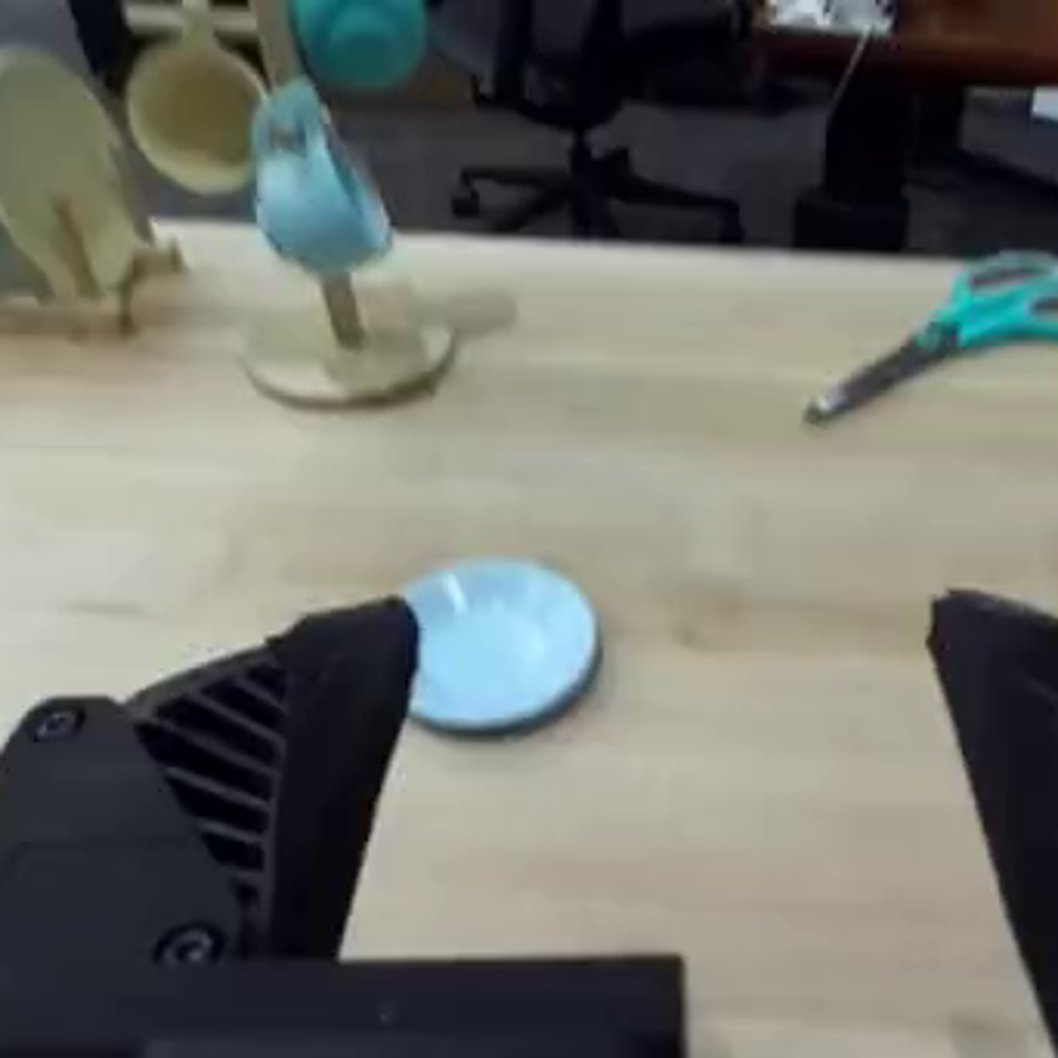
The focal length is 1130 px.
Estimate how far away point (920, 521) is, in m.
0.477
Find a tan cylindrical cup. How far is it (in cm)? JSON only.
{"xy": [196, 91], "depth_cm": 45.7}
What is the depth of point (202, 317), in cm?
58.4
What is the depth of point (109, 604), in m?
0.431
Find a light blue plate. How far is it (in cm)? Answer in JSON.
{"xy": [505, 617], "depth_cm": 42.3}
